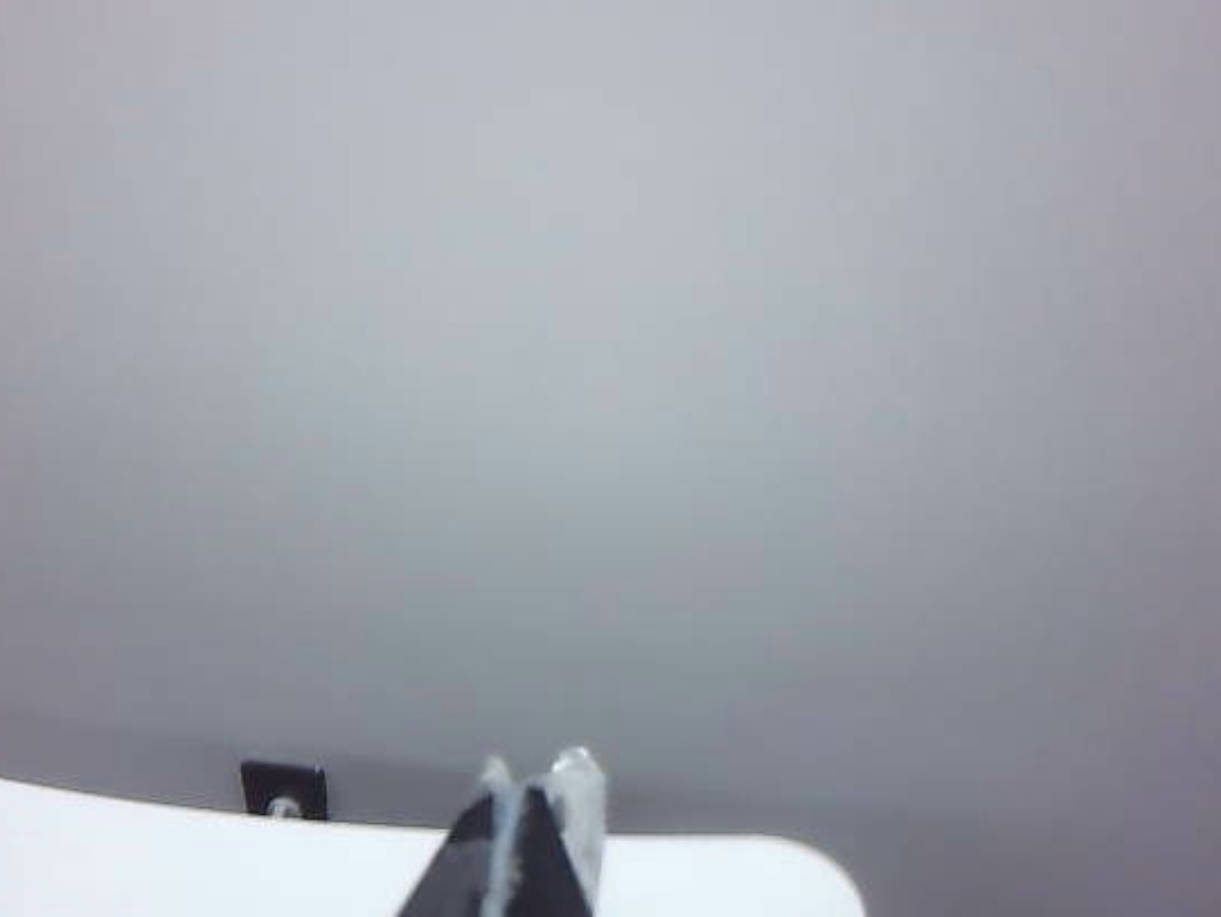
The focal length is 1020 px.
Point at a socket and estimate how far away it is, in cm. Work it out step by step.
Location: (284, 787)
Edge pixels: (242, 786), (328, 794)
Apparent size = √((328 − 242)² + (794 − 786)²) = 86 px
Physical size ≈ 9.2 cm
Depth = focal length × physical size / apparent size = 1020 × 9.2 / 86 = 109.1 cm
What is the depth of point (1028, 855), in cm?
91.3
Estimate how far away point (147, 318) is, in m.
0.90
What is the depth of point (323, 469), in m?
0.92
